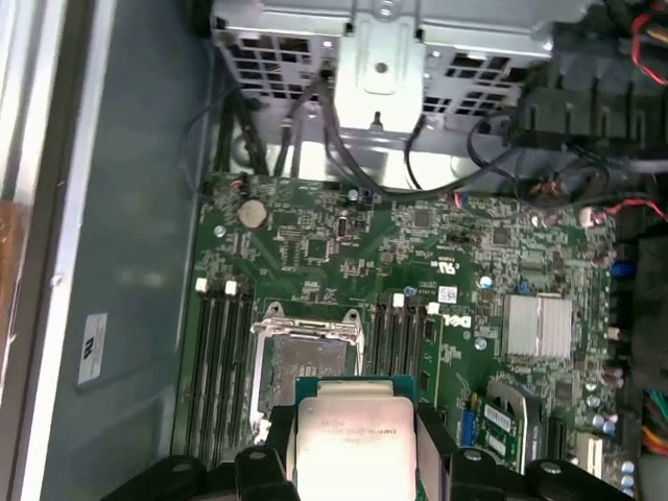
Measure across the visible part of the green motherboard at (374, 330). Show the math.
Actual size ≈ 30.0 cm
Opposite edges: (187, 317), (605, 348)
Apparent size = √((605 - 187)² + (348 - 317)²) = 419 px
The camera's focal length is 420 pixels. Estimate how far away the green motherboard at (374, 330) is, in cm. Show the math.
Distance = focal length × actual size / apparent size = 420 × 30.0 / 419 = 30.1 cm
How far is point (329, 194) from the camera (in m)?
0.305
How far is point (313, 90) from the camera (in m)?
0.293
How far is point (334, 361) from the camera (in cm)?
29.1
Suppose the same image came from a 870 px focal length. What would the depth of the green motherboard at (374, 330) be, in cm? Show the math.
Distance = focal length × actual size / apparent size = 870 × 30.0 / 419 = 62.3 cm
